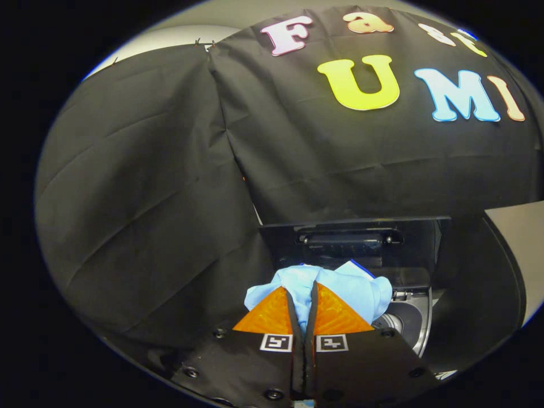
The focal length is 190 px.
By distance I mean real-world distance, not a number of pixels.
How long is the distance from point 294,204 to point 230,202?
11.72 inches

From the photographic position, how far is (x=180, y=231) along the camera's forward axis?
656mm

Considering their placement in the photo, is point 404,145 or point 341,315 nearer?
point 341,315

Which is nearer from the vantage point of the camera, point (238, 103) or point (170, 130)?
point (170, 130)

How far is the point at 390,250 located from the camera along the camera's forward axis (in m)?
0.277

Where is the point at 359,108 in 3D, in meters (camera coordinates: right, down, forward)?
(0.339, -0.467, 0.615)

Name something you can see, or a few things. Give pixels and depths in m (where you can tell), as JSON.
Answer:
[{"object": "washing machine", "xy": [412, 320], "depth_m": 0.233}, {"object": "black cloth wall", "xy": [137, 198]}]

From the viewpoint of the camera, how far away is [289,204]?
873 mm

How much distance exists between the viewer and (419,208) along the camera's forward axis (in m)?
0.646

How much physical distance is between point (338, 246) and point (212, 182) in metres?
0.596

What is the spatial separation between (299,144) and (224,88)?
506mm

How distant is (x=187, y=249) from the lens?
66.7 centimetres

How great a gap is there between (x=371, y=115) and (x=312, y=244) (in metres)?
0.656

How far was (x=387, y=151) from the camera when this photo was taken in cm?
63.4

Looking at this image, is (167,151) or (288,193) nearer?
(167,151)

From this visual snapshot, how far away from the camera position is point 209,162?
73.2cm

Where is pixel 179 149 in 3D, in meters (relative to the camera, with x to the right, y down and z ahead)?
(-0.383, -0.249, 0.654)

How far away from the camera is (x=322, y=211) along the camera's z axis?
2.802 feet
